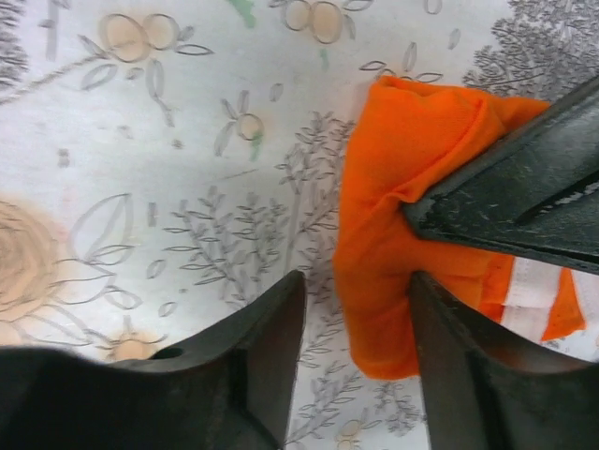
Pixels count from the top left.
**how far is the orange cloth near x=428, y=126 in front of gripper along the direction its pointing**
Looks like 2.5 centimetres.

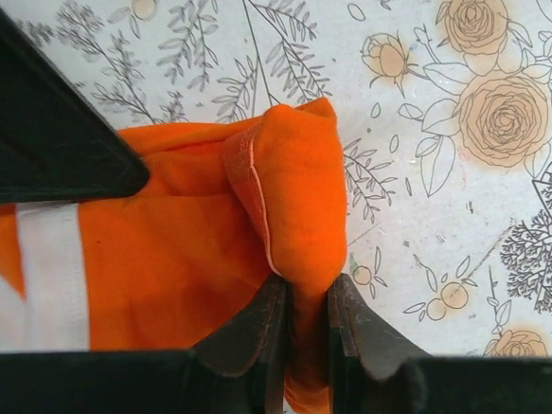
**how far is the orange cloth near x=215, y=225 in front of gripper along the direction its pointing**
Looks like 2.0 centimetres.

